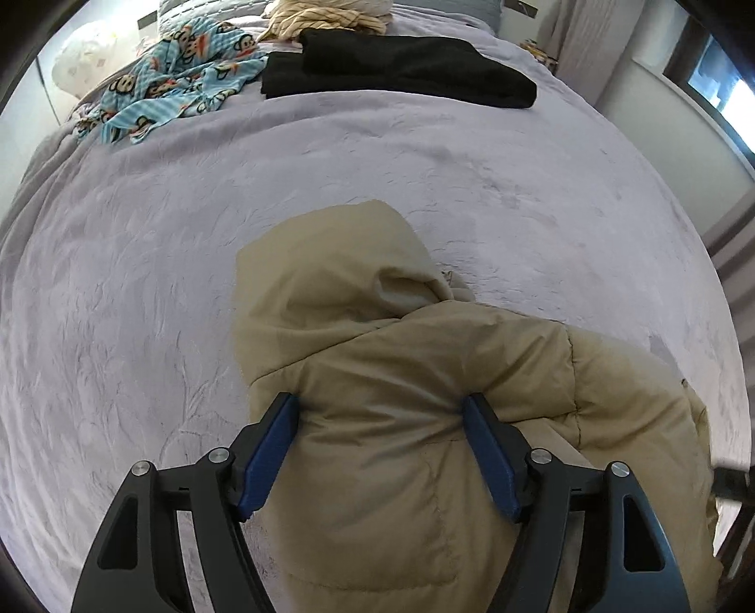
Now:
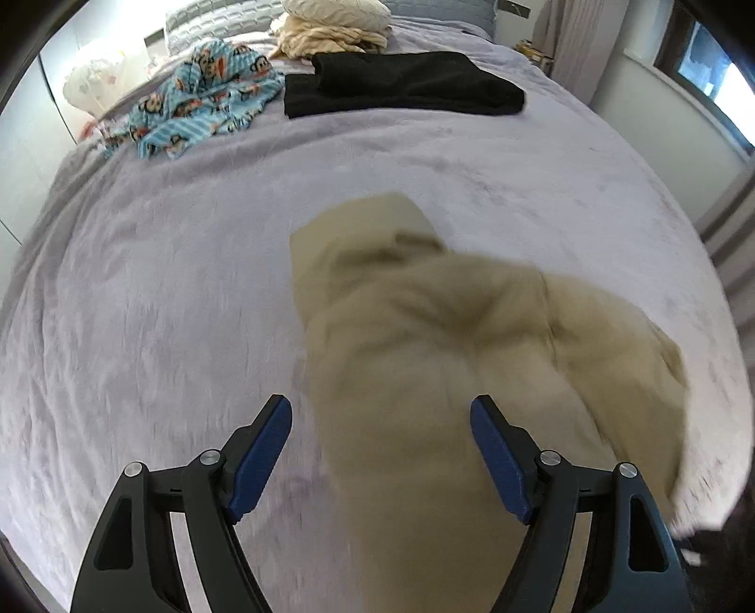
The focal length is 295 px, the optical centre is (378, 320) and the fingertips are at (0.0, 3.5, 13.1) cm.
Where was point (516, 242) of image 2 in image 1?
[530, 255]
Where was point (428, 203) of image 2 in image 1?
[423, 199]
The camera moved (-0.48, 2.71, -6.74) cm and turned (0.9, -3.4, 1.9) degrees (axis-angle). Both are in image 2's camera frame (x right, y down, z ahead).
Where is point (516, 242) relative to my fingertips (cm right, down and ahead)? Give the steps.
Match in image 1: (530, 255)
Lens distortion: large, but it has little effect on this depth
Corrected for the turn = (530, 255) rotated by (-0.9, 3.4, -1.9) degrees = (550, 252)
Parallax in x = 550 - 516 = 34 px
Pixels from centre = 550 - 378 = 172 px
Depth = (focal length × move right - pixels from centre × move ahead) / parallax = (295 × (-0.48) - 172 × (-6.74)) / 34 = (-141.6 - (-1159.28)) / 34 = 1017.68 / 34 = 29.9 cm
Right of the camera ≈ 15.5 cm
Down from the camera ≈ -8.9 cm
Offset = (right, down, depth) - fingertips = (15.5, -8.9, 29.9) - (0.0, 3.5, 13.1) = (15.5, -12.4, 16.8) cm
Between the fingers? no
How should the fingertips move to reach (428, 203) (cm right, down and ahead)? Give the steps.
Match in image 1: (423, 199)
Lens distortion: small
Corrected for the turn = (423, 199) rotated by (-0.9, 3.4, -1.9) degrees = (437, 201)
Parallax in x = 437 - 428 = 9 px, too small to triangulate
Estimated depth ≈ 31.6 cm
Right of the camera ≈ 5.7 cm
Down from the camera ≈ -13.4 cm
Offset = (right, down, depth) - fingertips = (5.7, -13.4, 31.6) - (0.0, 3.5, 13.1) = (5.7, -16.9, 18.5) cm
Between the fingers? no
